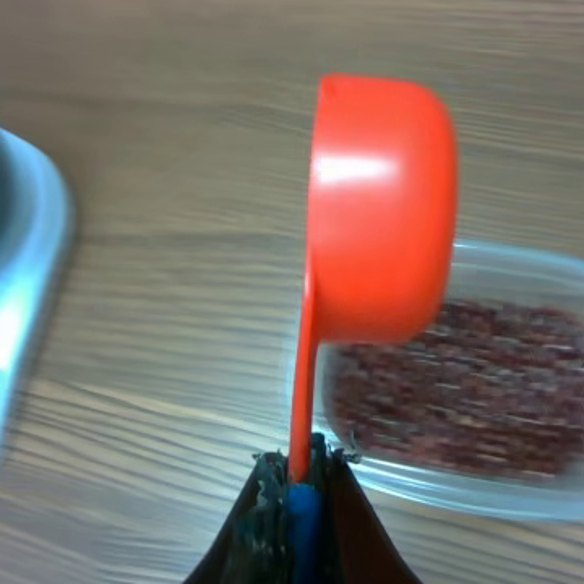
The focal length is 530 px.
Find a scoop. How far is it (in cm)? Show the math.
Location: (383, 156)
Opposite edges: (305, 276), (444, 287)
Apparent span = √((444 − 305)² + (287 − 276)²) = 139 px
Actual span ≈ 2.8 cm
Depth = focal length × actual span ÷ apparent span = 530 × 2.8 ÷ 139 = 10.7 cm
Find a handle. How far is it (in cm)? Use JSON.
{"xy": [300, 420], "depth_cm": 8.7}
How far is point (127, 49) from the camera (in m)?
0.419
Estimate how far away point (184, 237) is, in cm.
35.4
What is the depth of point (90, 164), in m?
0.383
